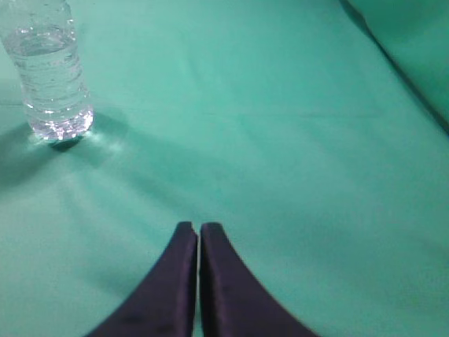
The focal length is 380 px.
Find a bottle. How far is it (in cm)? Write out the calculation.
Pixel: (30, 8)
Edge pixels: (10, 55), (75, 37)
Size in pixels = √((75 − 10)² + (55 − 37)²) = 67 px
Actual size ≈ 4.9 cm
Distance = focal length × actual size ÷ size in pixels = 380 × 4.9 ÷ 67 = 27.8 cm
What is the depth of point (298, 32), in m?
0.51
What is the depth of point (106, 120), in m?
0.37
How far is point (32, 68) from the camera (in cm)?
29.2
